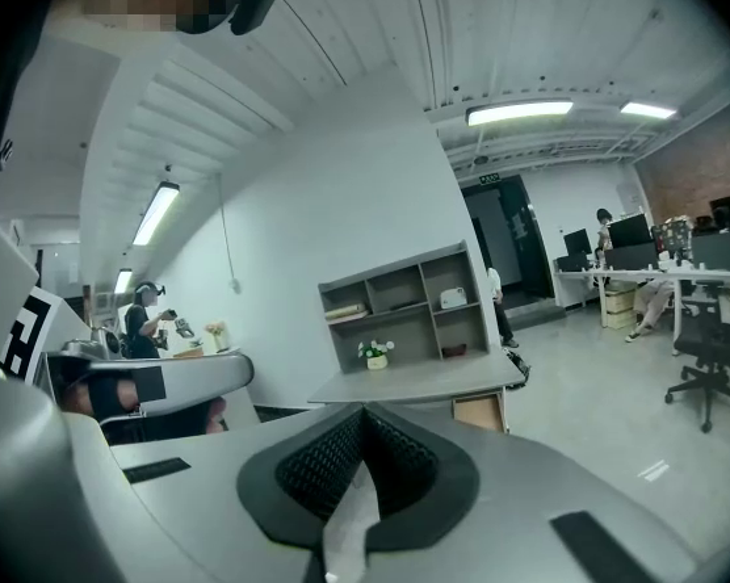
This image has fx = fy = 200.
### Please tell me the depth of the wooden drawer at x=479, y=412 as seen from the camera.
around 648 mm

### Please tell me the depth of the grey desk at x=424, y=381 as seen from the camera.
around 801 mm

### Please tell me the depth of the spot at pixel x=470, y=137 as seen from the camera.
around 1961 mm

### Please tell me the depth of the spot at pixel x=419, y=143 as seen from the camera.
around 1029 mm

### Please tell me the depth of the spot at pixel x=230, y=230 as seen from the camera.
around 1591 mm

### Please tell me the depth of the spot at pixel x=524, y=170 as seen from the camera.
around 2687 mm

